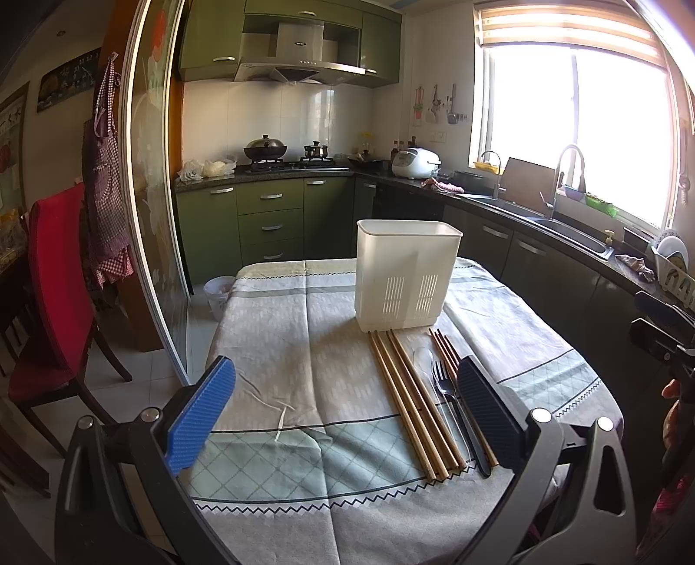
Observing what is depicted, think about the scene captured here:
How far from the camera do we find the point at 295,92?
5.945 ft

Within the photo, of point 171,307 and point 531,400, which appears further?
point 171,307

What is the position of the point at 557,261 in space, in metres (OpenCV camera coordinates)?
(0.761, -0.082, 0.732)

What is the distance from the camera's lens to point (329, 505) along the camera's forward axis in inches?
7.00

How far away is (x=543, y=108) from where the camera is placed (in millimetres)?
1015

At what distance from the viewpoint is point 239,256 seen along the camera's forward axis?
1763 millimetres

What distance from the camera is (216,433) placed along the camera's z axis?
9.13 inches

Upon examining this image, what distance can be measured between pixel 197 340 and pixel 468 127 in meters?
2.189

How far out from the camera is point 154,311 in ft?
2.521

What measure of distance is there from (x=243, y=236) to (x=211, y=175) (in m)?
0.501

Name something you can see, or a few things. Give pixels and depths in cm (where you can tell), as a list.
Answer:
- red chair [51,278]
- black fork [447,391]: 30.0 cm
- glass sliding door [152,182]
- clear plastic spoon [424,360]
- white slotted utensil holder [406,278]: 36.0 cm
- clothed table [278,330]: 39.5 cm

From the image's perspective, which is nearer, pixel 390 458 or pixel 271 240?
pixel 390 458

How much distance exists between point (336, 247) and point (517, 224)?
143.8cm

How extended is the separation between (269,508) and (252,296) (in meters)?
0.369

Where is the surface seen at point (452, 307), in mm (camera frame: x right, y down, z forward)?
(198, 41, 467)

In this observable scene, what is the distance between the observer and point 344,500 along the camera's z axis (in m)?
0.183

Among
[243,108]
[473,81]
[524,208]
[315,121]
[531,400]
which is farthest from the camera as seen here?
[315,121]

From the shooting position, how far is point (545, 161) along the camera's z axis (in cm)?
114.1
